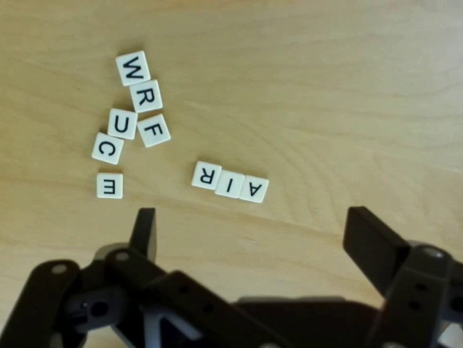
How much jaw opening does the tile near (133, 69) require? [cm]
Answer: 2 cm
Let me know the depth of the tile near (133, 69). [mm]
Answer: 229 mm
